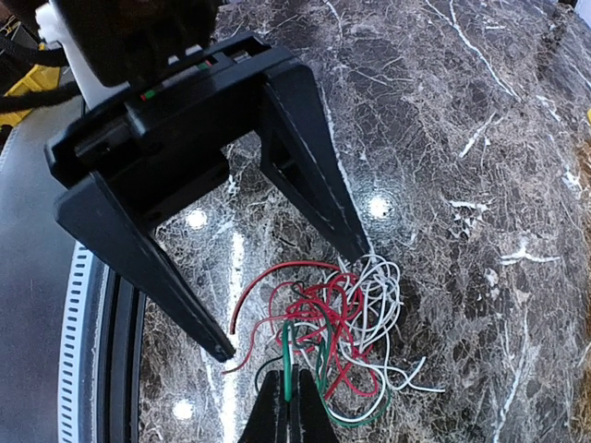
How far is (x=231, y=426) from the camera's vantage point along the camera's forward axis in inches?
9.22

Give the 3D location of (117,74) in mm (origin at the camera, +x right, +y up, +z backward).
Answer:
(-43, 38, -67)

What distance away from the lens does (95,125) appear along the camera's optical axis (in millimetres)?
101

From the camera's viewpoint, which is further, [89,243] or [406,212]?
[406,212]

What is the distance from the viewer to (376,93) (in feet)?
1.082

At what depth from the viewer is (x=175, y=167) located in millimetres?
131

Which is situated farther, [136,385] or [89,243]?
[136,385]

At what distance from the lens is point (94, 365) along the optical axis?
0.898 ft

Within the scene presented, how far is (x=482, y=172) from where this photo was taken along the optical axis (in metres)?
0.272

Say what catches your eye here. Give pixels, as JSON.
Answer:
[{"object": "green cable", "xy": [286, 356]}]

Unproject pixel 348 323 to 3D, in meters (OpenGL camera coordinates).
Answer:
(0.051, -0.084, -0.250)

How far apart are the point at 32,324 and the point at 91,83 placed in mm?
391

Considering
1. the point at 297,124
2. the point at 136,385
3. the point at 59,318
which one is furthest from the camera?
the point at 59,318

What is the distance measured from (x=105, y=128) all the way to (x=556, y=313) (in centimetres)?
35.2

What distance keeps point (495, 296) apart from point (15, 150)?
797 mm

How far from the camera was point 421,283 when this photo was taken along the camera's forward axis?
24.9cm

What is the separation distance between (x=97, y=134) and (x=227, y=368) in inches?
8.81

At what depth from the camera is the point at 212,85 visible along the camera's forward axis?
10.6 cm
